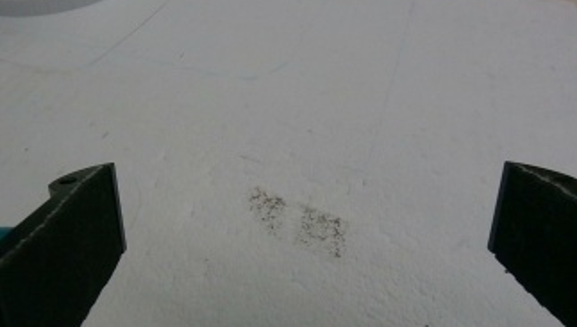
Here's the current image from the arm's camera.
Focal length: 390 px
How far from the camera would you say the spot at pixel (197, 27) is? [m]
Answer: 0.304 m
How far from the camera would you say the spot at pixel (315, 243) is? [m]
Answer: 0.179 m
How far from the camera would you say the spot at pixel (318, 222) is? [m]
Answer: 0.187 m
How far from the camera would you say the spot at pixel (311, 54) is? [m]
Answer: 0.282 m
